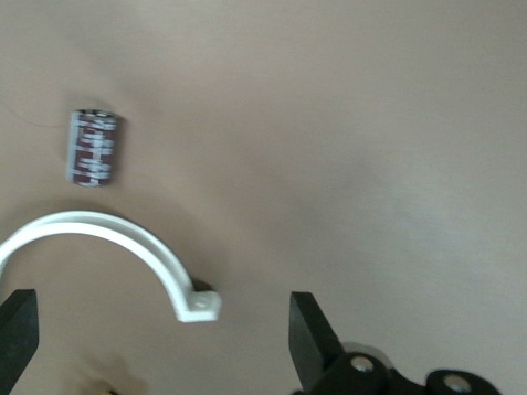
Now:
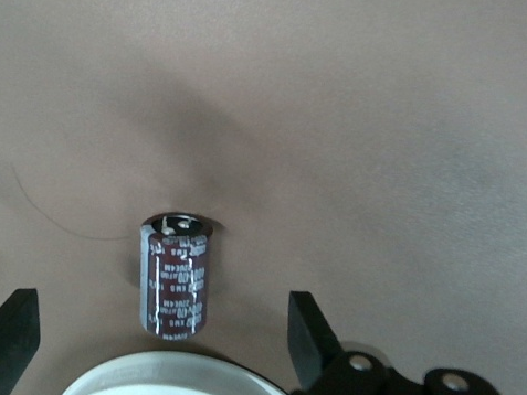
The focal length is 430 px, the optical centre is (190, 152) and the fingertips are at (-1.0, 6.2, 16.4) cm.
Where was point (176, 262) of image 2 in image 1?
[93, 132]
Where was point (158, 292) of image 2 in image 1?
[79, 151]
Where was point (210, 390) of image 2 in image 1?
[110, 229]
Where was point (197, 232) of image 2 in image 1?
[109, 117]
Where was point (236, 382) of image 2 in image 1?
[131, 231]
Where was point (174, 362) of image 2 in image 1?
[88, 215]
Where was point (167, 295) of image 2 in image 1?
[85, 154]
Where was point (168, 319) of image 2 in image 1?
[84, 171]
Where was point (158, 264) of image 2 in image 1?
[80, 132]
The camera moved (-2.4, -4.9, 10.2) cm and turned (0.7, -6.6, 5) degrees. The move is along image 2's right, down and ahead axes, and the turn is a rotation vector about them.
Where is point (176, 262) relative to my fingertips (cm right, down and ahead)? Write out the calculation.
In image 1: (93, 132)
Lens distortion: small
Corrected for the turn = (93, 132) rotated by (-0.7, 6.6, -5) degrees = (143, 144)
Parallax in y = 144 - 262 = -118 px
Pixels from centre = 144 - 152 = -8 px
Depth = (focal length * move down - pixels from centre * move ahead) / parallax = (430 * (-4.9) - (-8) * 10.2) / (-118) = (-2107 - (-81.6)) / (-118) = -2025.4 / (-118) = 17.2 cm
Right of the camera = (x - centre x) * depth / focal length = (176 - 190) * 17.2 / 430 = -0.6 cm
Down from the camera = (y - centre y) * depth / focal length = (262 - 152) * 17.2 / 430 = 4.4 cm
From the fingertips = (right, down, depth) - fingertips = (-0.6, 4.4, 17.2) - (-1.0, 6.2, 16.4) = (0.4, -1.8, 0.8) cm
If I closed now, would that point be between the fingertips? maybe
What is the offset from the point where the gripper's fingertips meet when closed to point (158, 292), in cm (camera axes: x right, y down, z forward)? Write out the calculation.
In image 1: (79, 151)
Lens distortion: small
Corrected for the turn = (79, 151) rotated by (-0.7, 6.6, -5) degrees = (131, 164)
Parallax in y = 164 - 292 = -128 px
Pixels from centre = 164 - 152 = 12 px
Depth = (focal length * move down - pixels from centre * move ahead) / parallax = (430 * (-4.9) - 12 * 10.2) / (-128) = (-2107 - 122.4) / (-128) = -2229.4 / (-128) = 17.4 cm
Right of the camera = (x - centre x) * depth / focal length = (158 - 190) * 17.4 / 430 = -1.3 cm
Down from the camera = (y - centre y) * depth / focal length = (292 - 152) * 17.4 / 430 = 5.7 cm
From the fingertips = (right, down, depth) - fingertips = (-1.3, 5.7, 17.4) - (-1.0, 6.2, 16.4) = (-0.3, -0.5, 1.0) cm
If I closed now, would that point be between the fingertips? maybe
